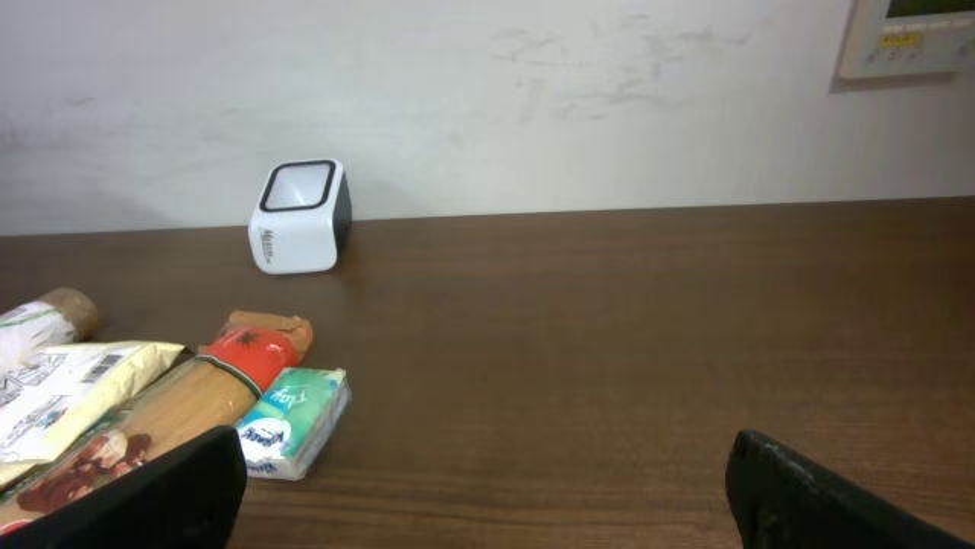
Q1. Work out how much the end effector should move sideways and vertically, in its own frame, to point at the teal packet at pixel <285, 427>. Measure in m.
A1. Shift 0.121 m to the left and 0.139 m down.

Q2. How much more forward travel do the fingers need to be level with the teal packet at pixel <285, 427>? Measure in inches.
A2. 6.3 in from the fingertips.

